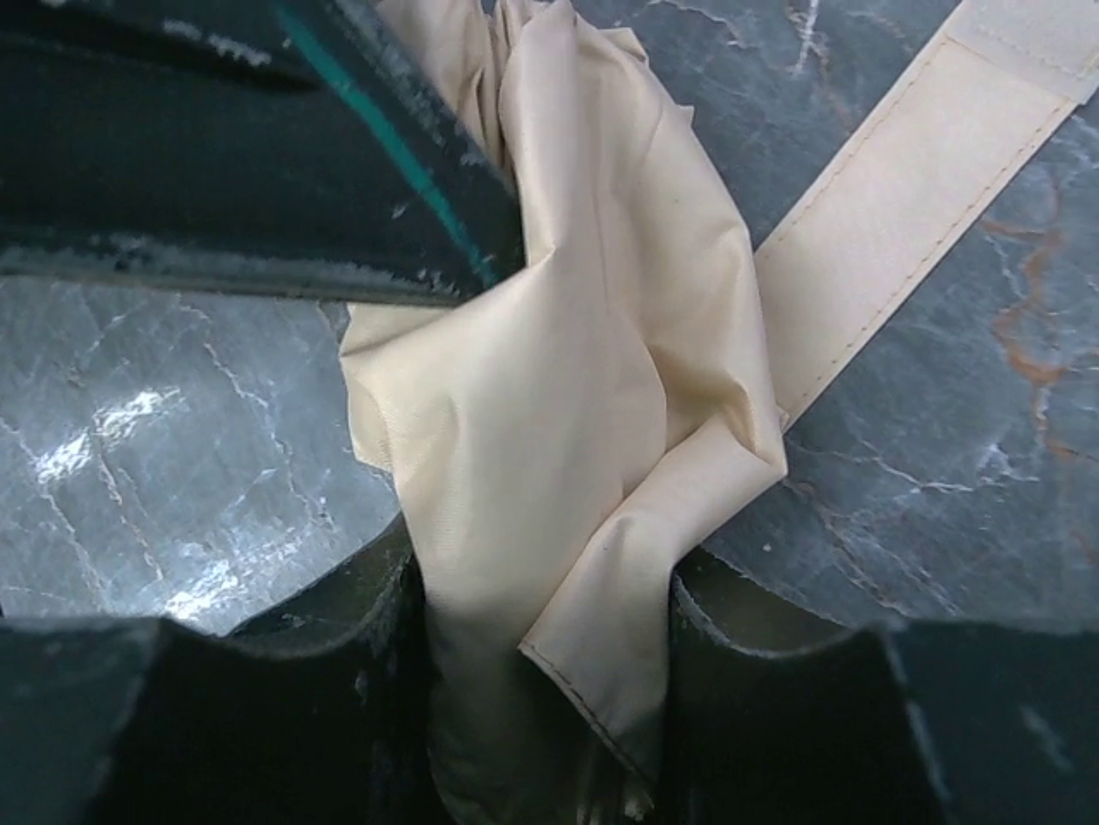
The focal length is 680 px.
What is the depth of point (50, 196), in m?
0.065
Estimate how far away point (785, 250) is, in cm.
14.7
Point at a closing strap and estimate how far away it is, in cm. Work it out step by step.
Position in the image: (1008, 67)
Opposite edges: (855, 133), (964, 231)
Size in pixels = sqrt((964 - 855)^2 + (231 - 133)^2) = 147 px
Actual size: about 3.0 cm
Depth = focal length * actual size / size in pixels = 680 * 3.0 / 147 = 13.9 cm
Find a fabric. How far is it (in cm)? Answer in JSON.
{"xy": [570, 425], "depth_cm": 9.4}
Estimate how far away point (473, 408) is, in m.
0.089
